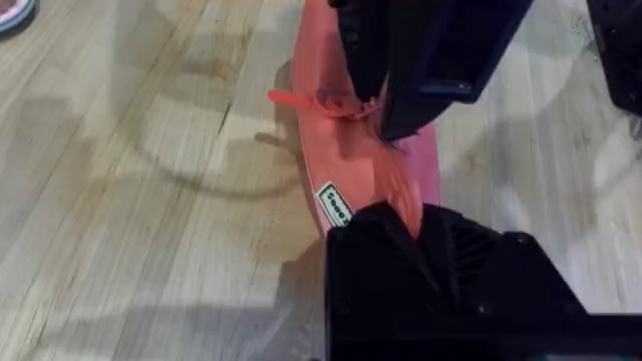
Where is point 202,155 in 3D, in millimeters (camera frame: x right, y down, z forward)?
(-85, -21, 267)

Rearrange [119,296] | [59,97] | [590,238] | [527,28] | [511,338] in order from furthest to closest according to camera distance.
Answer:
[527,28] → [590,238] → [59,97] → [119,296] → [511,338]

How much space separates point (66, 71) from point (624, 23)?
0.565 m

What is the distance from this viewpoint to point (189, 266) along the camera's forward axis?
0.234 meters

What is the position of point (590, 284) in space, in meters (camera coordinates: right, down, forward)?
(0.220, 0.081, 0.294)

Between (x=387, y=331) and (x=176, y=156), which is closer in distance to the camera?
(x=387, y=331)

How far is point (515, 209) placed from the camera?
309 mm

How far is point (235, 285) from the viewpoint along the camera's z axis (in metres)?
0.235

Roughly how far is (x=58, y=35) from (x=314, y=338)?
0.295 m

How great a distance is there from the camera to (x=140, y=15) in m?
0.307

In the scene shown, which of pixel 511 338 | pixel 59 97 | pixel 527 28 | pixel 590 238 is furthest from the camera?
pixel 527 28

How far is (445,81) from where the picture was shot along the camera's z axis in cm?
12.5

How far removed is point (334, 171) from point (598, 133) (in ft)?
1.041

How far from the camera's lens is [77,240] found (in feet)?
0.741

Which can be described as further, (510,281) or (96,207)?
(96,207)

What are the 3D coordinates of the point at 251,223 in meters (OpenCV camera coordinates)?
(-0.047, 0.027, 0.254)

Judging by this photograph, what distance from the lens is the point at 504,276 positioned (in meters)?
0.115

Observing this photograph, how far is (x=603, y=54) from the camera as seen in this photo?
1.389 ft

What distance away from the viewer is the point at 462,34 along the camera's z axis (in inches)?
4.41

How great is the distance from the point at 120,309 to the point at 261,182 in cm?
11.9

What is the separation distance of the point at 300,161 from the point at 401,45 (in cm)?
16.7

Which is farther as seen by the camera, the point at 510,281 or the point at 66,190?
the point at 66,190

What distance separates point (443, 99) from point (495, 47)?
0.022 m
